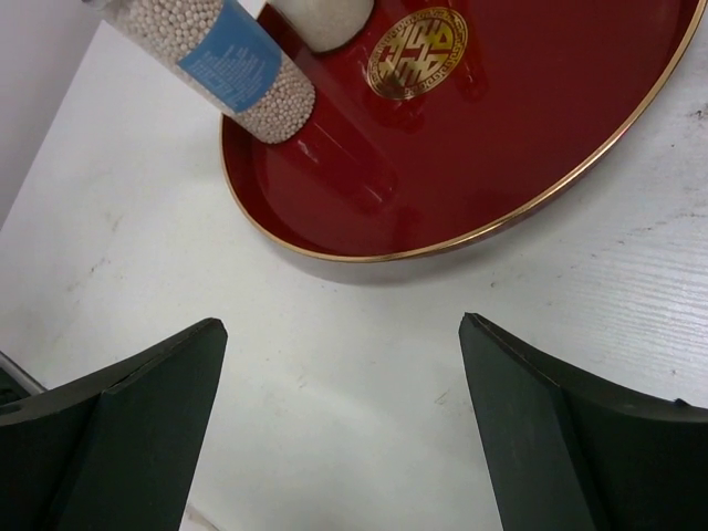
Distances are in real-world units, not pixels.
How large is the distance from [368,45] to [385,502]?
0.946 feet

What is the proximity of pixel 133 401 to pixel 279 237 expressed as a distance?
7.07 inches

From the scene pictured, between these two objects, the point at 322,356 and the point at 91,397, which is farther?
the point at 322,356

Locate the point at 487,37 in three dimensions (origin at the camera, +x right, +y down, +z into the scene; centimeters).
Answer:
(7.8, -13.8, 25.6)

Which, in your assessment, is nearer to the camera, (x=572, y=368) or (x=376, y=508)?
(x=572, y=368)

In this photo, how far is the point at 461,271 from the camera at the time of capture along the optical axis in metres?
0.224

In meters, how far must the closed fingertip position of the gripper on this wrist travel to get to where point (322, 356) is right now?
0.109

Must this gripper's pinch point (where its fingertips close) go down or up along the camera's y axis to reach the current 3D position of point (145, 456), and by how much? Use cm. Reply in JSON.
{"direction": "down", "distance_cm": 2.1}

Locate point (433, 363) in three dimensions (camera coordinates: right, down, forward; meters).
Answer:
(0.039, 0.047, 0.217)

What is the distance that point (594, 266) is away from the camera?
193mm

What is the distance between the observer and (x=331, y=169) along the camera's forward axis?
287mm

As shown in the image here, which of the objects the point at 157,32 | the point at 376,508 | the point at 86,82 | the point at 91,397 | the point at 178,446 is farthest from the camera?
the point at 86,82

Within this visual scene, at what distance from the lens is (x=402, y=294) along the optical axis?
0.238m

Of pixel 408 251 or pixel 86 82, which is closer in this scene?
pixel 408 251

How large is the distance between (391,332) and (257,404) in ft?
0.322

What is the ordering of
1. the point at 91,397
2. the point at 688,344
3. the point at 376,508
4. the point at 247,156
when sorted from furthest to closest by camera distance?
the point at 247,156 → the point at 376,508 → the point at 688,344 → the point at 91,397

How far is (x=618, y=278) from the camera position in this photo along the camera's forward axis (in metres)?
0.186

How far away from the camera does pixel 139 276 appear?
0.372 meters

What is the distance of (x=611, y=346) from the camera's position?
180 millimetres

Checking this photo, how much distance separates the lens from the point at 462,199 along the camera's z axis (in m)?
0.230

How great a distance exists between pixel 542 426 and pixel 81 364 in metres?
0.407

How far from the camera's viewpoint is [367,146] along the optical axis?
277mm

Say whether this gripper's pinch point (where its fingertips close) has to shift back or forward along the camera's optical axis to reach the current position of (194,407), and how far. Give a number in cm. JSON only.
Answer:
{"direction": "back", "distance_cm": 2.9}

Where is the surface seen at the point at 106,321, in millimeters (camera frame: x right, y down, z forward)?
(-218, 45, 377)

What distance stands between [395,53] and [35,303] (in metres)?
0.443

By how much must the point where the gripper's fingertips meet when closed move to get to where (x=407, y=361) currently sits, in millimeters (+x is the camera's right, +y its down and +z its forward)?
(32, 28, 75)
